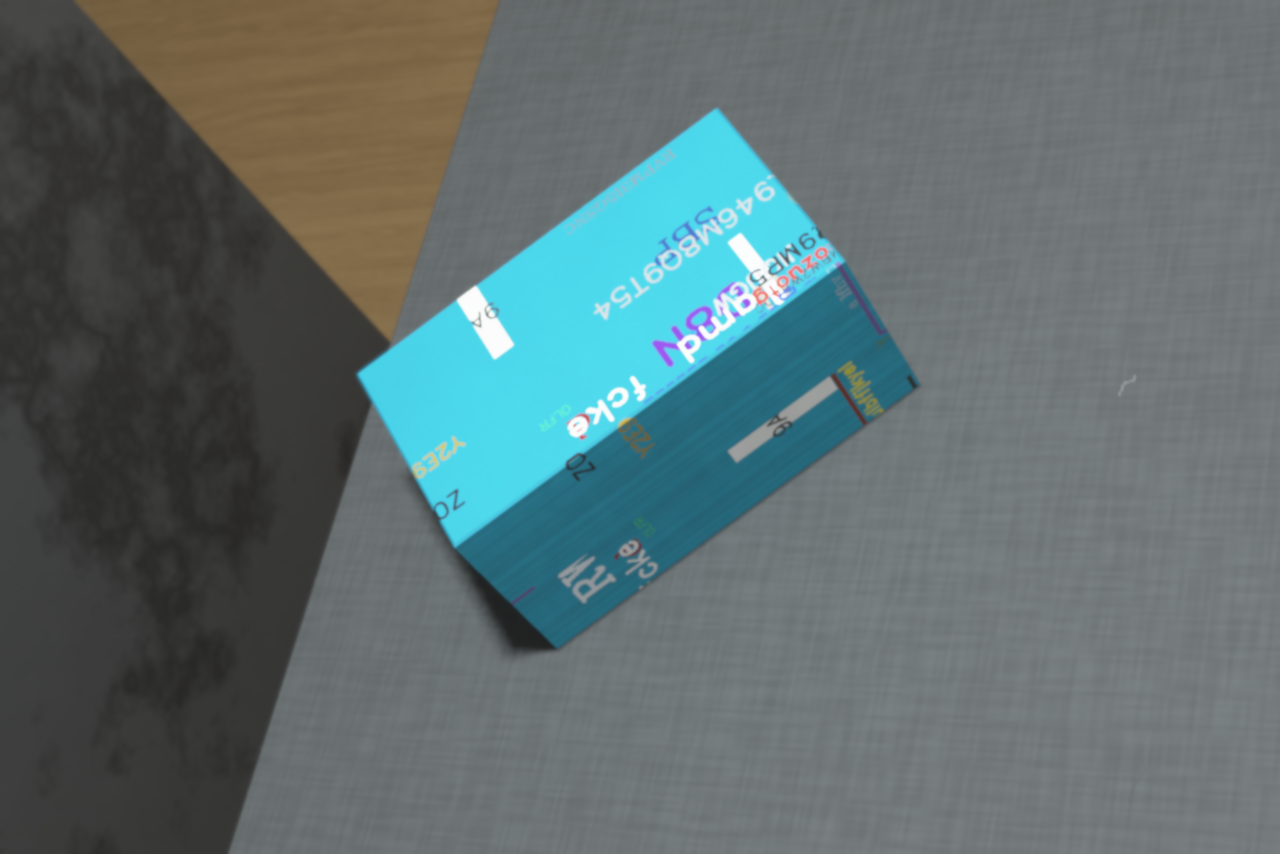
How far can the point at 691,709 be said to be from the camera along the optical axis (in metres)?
0.651

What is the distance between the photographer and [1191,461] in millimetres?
625

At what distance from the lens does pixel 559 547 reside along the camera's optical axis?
65.1 cm

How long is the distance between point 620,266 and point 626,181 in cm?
3.1

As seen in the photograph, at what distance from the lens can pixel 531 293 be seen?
2.192 ft

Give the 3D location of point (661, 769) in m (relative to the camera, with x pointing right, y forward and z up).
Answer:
(0.006, 0.645, -0.097)

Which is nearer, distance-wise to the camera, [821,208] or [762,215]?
[762,215]

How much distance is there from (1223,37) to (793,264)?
0.548 ft

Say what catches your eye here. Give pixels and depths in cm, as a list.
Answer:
- box (636, 380): 63.4 cm

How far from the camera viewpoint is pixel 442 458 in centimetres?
64.9

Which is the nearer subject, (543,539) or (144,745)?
(543,539)

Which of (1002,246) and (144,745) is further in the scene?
(144,745)

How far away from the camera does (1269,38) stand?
688mm

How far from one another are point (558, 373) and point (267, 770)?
0.534 ft

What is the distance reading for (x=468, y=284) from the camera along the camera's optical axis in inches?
30.58

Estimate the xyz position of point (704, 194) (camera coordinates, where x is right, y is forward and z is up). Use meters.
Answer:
(0.019, 0.659, 0.067)

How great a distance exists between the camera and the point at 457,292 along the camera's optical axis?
77.7cm

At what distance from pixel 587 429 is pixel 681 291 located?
4.8cm
